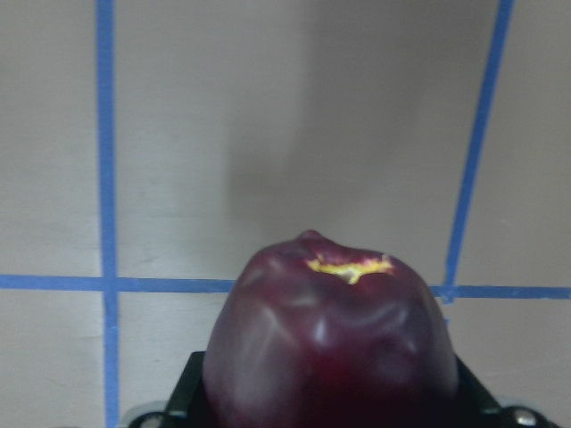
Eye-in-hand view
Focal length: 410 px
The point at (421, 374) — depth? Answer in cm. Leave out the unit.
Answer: 13.4
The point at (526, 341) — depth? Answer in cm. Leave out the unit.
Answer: 32.9
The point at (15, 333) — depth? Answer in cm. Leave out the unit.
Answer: 27.8
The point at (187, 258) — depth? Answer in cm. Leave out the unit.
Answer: 27.9
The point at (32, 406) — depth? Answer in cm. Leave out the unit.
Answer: 29.4
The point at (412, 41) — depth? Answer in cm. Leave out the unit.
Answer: 25.8
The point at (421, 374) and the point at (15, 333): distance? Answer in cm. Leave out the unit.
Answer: 27.0
